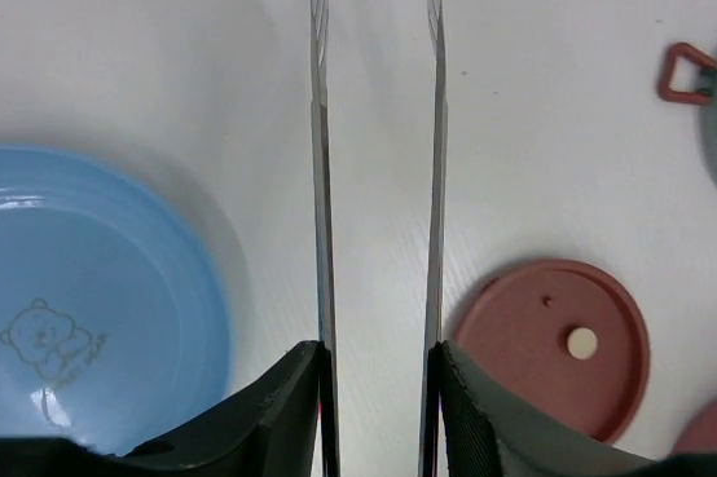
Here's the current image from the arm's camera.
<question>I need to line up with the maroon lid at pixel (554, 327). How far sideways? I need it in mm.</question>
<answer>right: 118 mm</answer>
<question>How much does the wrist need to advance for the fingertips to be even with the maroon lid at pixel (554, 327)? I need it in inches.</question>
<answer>4.6 in</answer>
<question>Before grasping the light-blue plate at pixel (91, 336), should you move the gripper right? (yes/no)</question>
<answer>no</answer>
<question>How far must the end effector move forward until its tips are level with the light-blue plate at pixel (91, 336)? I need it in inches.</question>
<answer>2.8 in</answer>
